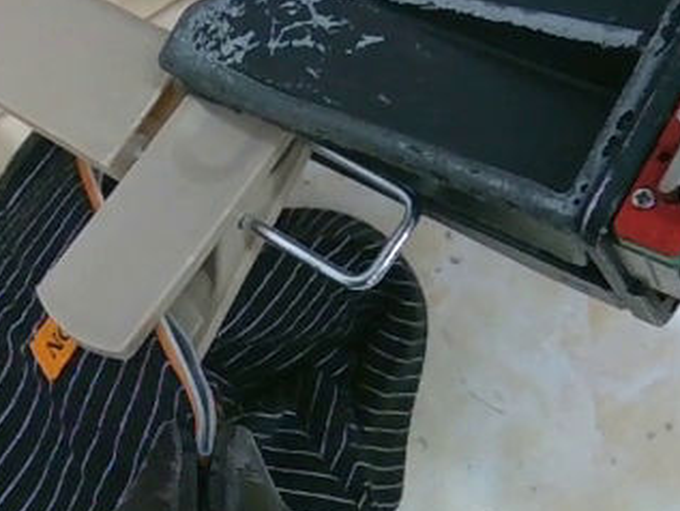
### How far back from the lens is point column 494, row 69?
13.4 cm

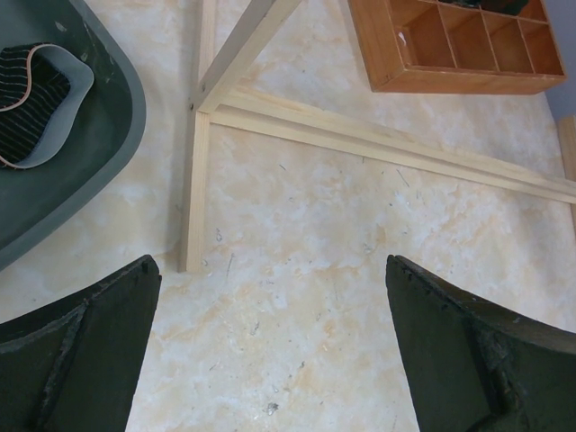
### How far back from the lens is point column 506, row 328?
8.2 cm

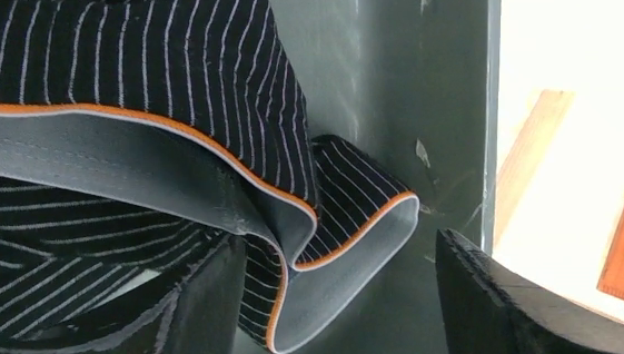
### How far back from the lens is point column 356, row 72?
20.8 cm

